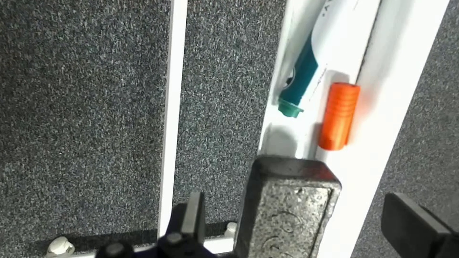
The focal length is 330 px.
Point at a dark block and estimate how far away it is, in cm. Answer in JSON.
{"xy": [287, 223], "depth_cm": 19.9}
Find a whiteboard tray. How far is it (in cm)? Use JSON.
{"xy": [362, 182], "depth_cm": 22.9}
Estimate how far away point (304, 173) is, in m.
0.194
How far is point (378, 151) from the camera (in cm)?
21.8
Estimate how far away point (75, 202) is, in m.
1.025
